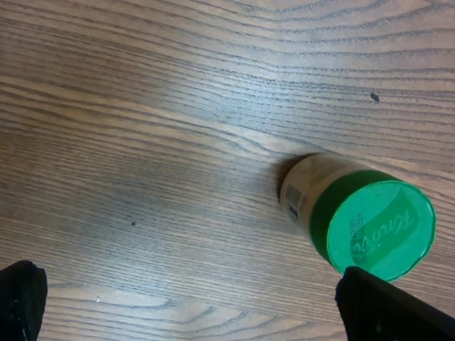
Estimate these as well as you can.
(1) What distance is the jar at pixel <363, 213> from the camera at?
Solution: Roughly 17.3 cm.
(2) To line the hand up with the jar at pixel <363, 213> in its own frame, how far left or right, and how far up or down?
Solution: Move 9.9 cm to the right and 2.6 cm down.
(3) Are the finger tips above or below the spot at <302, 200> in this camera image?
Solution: The finger tips appear below the spot at <302, 200> in the camera image.
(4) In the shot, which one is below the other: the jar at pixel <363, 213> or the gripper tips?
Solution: In the shot, the gripper tips are below the jar at pixel <363, 213>.
